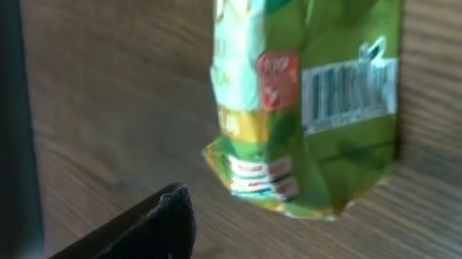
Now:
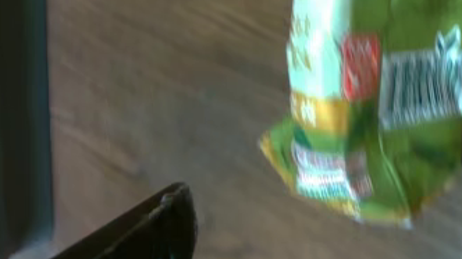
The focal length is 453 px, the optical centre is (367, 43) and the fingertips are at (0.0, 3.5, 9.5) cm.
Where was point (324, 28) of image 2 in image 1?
[240, 48]
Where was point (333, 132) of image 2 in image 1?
[254, 142]
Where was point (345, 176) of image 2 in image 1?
[270, 179]
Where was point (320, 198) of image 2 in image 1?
[253, 199]
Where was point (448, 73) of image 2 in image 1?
[375, 79]
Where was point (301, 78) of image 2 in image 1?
[224, 94]
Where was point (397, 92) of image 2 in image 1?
[321, 101]
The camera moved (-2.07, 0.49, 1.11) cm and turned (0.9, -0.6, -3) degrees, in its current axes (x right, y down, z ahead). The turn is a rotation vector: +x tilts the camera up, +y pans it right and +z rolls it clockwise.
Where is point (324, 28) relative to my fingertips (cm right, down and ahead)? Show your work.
In image 1: (240, 48)
Lens distortion: small
Corrected for the turn = (240, 48) rotated by (-0.9, 0.6, 3) degrees = (245, 49)
Disparity in x = 245 - 324 = -79 px
Pixels from centre = 245 - 367 = -122 px
Depth = (focal length * move right - pixels from centre * move ahead) / disparity = (453 * (-2.07) - (-122) * 1.11) / (-79) = (-937.71 - (-135.42)) / (-79) = -802.29 / (-79) = 10.2 cm
Right of the camera = (x - centre x) * depth / focal length = (324 - 367) * 10.2 / 453 = -1.0 cm
Down from the camera = (y - centre y) * depth / focal length = (28 - 43) * 10.2 / 453 = -0.3 cm
Offset = (right, down, depth) - fingertips = (-1.0, -0.3, 10.2) - (0.0, 3.5, 9.5) = (-1.0, -3.8, 0.7) cm
Would closing now pinch that exact spot? no
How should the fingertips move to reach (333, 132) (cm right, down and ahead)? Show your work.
In image 1: (254, 142)
Lens distortion: small
Corrected for the turn = (254, 142) rotated by (-0.9, 0.6, 3) degrees = (253, 143)
Disparity in x = 253 - 333 = -80 px
Pixels from centre = 253 - 367 = -114 px
Depth = (focal length * move right - pixels from centre * move ahead) / disparity = (453 * (-2.07) - (-114) * 1.11) / (-80) = (-937.71 - (-126.54)) / (-80) = -811.17 / (-80) = 10.1 cm
Right of the camera = (x - centre x) * depth / focal length = (333 - 367) * 10.1 / 453 = -0.8 cm
Down from the camera = (y - centre y) * depth / focal length = (132 - 43) * 10.1 / 453 = 2.0 cm
Offset = (right, down, depth) - fingertips = (-0.8, 2.0, 10.1) - (0.0, 3.5, 9.5) = (-0.8, -1.5, 0.6) cm
Would closing now pinch that exact spot? maybe
